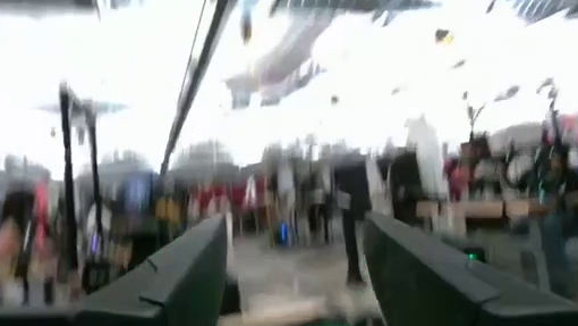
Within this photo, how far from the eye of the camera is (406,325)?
3.51 inches

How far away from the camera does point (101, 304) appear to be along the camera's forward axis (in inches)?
2.10

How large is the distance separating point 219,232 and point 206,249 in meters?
0.010

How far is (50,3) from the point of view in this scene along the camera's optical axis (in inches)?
95.02

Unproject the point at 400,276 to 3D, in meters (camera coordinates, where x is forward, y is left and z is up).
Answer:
(0.089, -0.026, -0.027)

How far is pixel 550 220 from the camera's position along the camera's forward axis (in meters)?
2.914

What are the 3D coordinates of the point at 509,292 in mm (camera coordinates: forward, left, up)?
(63, -36, -21)

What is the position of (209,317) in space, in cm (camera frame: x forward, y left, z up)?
(8.1, 1.8, -3.4)

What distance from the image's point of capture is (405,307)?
3.44 inches

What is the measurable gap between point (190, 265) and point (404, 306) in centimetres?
5.1

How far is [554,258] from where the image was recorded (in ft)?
9.494

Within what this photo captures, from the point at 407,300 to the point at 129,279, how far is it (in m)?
0.061

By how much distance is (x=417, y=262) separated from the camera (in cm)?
8.0

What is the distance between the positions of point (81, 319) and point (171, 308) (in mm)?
26

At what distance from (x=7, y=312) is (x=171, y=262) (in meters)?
0.037

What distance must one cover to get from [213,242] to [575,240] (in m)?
3.688

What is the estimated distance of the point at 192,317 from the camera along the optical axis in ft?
0.222

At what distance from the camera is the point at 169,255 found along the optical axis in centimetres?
7.4
